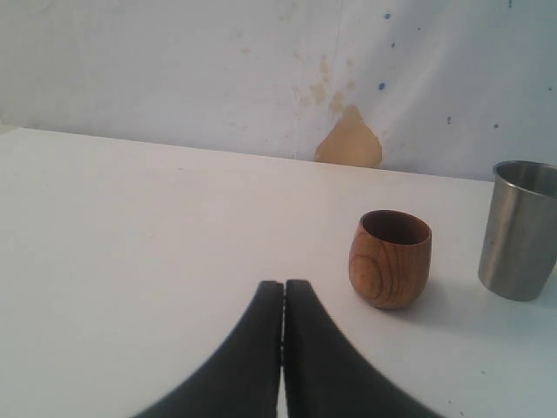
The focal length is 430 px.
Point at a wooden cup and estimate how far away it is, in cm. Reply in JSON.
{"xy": [389, 260], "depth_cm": 30.8}
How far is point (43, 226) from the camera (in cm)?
42.7
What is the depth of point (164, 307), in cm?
33.1
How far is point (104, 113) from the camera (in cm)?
66.3
